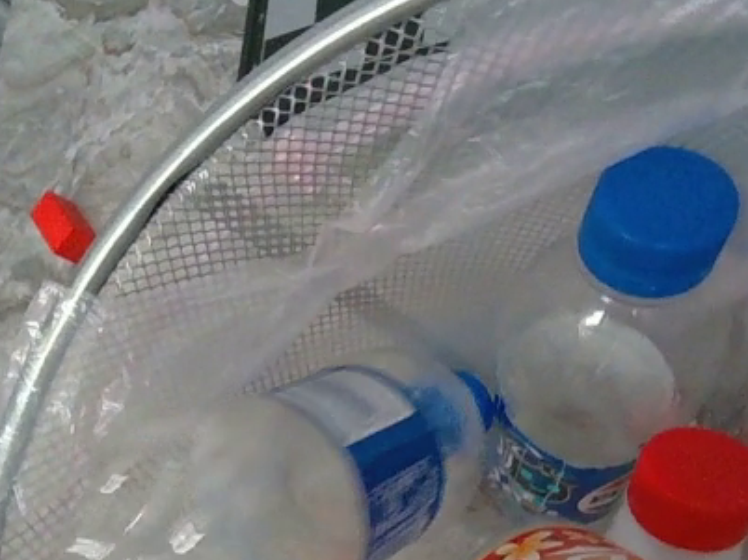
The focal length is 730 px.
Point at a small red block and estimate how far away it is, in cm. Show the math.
Pixel: (62, 226)
Edges: (46, 242), (79, 209)
Span in the image = √((79 − 46)² + (242 − 209)²) = 47 px
Physical span ≈ 4.1 cm
Depth = focal length × physical span ÷ span in the image = 730 × 4.1 ÷ 47 = 63.7 cm
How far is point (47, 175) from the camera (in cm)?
67.5
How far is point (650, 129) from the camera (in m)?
0.15
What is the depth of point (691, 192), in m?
0.16
